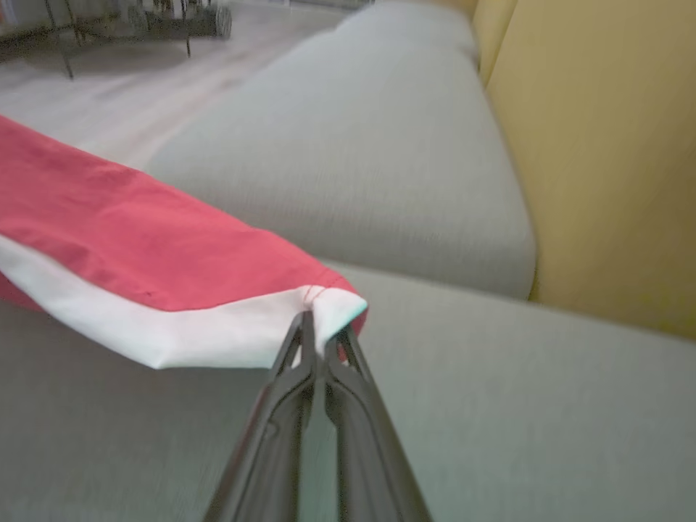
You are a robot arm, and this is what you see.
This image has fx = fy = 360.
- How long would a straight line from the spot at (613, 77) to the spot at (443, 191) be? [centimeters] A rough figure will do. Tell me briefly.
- The distance is about 22 cm.
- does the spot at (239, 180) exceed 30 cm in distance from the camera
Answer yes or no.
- yes
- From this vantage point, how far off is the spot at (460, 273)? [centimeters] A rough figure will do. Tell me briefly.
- About 45 cm.
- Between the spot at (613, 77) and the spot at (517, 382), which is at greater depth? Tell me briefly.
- My answer is the spot at (613, 77).
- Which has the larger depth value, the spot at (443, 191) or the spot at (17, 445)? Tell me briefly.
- I think the spot at (443, 191).
